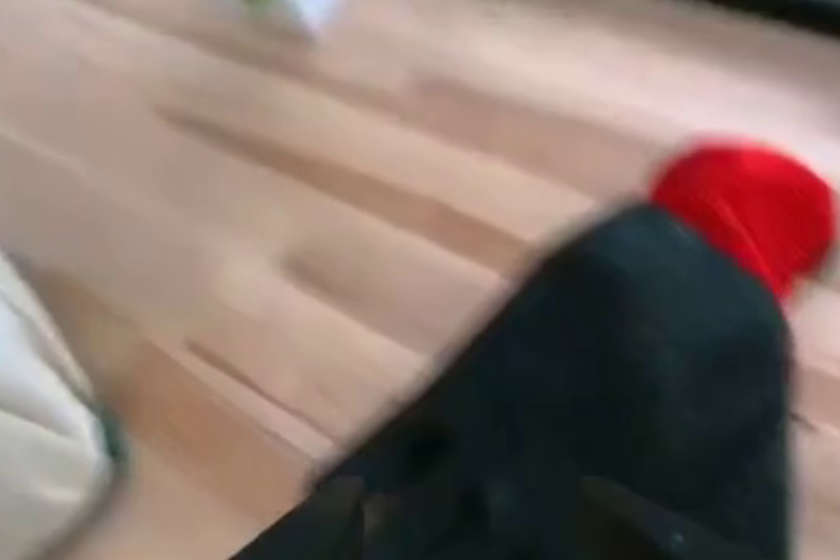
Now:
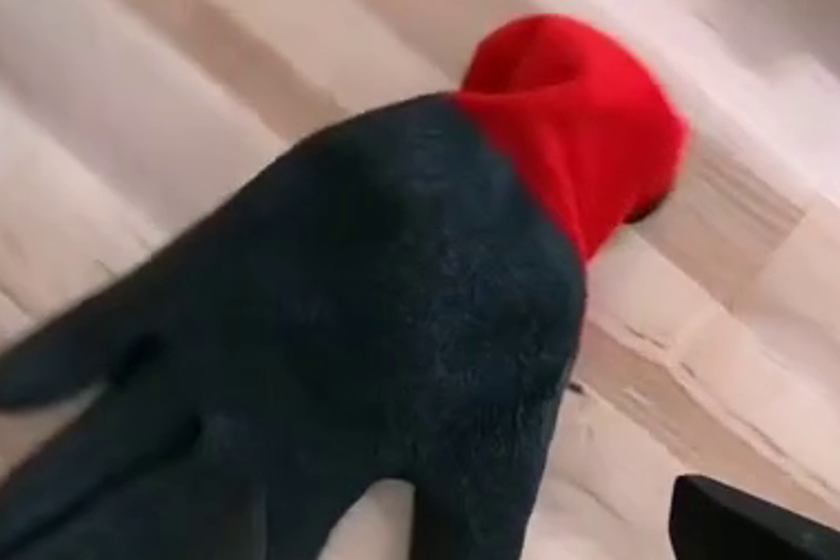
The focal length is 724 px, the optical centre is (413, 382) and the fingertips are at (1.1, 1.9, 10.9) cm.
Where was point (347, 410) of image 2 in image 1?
[602, 464]
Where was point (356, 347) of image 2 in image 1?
[602, 407]
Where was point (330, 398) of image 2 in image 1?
[586, 456]
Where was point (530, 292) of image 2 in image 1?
[736, 332]
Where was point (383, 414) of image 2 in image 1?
[639, 463]
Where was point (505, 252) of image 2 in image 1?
[709, 303]
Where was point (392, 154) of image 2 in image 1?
[609, 250]
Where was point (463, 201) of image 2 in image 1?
[669, 271]
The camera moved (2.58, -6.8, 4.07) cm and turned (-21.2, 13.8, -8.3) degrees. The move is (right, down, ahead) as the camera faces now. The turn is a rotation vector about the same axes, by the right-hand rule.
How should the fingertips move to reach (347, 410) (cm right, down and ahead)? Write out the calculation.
Same point in image 1: (602, 464)
Lens distortion: small
Without the rotation = (602, 464) rotated by (21.2, -13.8, 8.3) degrees = (430, 207)
Shift in y = 207 - 410 = -203 px
Pixels from centre = 207 - 382 = -175 px
Depth = (focal length * move down - pixels from centre * move ahead) / shift = (724 * (-6.8) - (-175) * 4.07) / (-203) = (-4923.2 - (-712.25)) / (-203) = -4210.95 / (-203) = 20.7 cm
Right of the camera = (x - centre x) * depth / focal length = (347 - 413) * 20.7 / 724 = -1.9 cm
Down from the camera = (y - centre y) * depth / focal length = (410 - 382) * 20.7 / 724 = 0.8 cm
Offset = (right, down, depth) - fingertips = (-1.9, 0.8, 20.7) - (1.1, 1.9, 10.9) = (-3.0, -1.1, 9.8) cm
If I closed now, would that point be between the fingertips? no
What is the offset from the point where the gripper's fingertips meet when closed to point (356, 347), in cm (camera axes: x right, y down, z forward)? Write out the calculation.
Same point in image 1: (602, 407)
Lens distortion: small
Without the rotation = (602, 407) rotated by (21.2, -13.8, 8.3) degrees = (441, 149)
Shift in y = 149 - 347 = -198 px
Pixels from centre = 149 - 382 = -233 px
Depth = (focal length * move down - pixels from centre * move ahead) / shift = (724 * (-6.8) - (-233) * 4.07) / (-198) = (-4923.2 - (-948.31)) / (-198) = -3974.89 / (-198) = 20.1 cm
Right of the camera = (x - centre x) * depth / focal length = (356 - 413) * 20.1 / 724 = -1.6 cm
Down from the camera = (y - centre y) * depth / focal length = (347 - 382) * 20.1 / 724 = -1.0 cm
Offset = (right, down, depth) - fingertips = (-1.6, -1.0, 20.1) - (1.1, 1.9, 10.9) = (-2.7, -2.9, 9.2) cm
If I closed now, would that point be between the fingertips? no
